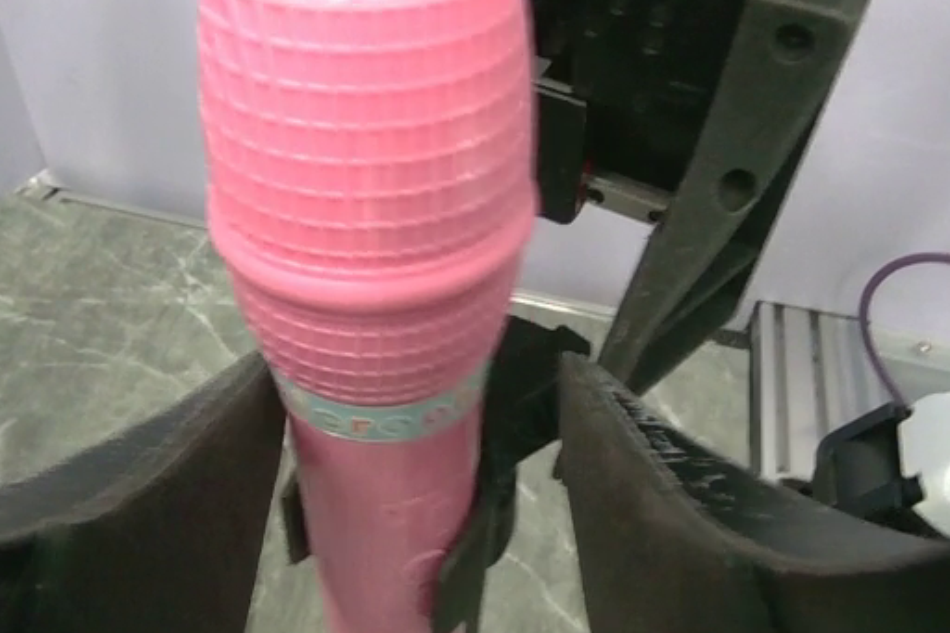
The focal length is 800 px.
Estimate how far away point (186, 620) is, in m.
0.095
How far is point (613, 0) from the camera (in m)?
0.185
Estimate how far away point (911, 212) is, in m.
0.610
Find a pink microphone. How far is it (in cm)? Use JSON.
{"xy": [366, 39], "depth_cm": 8.2}
